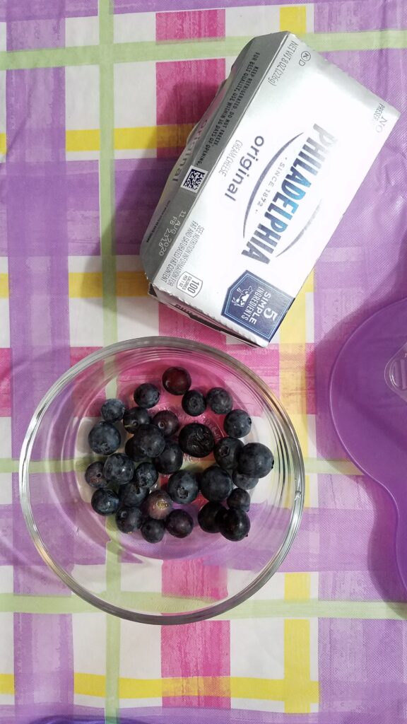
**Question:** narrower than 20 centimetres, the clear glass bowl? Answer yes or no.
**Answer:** Yes

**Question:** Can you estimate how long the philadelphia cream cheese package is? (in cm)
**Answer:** Estimated 11.8 centimetres.

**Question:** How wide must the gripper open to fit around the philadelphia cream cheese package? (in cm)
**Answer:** I'd estimate 6.9 centimetres.

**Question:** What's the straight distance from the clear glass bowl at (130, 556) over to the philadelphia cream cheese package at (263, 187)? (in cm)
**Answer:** Estimated: 17.9 centimetres.

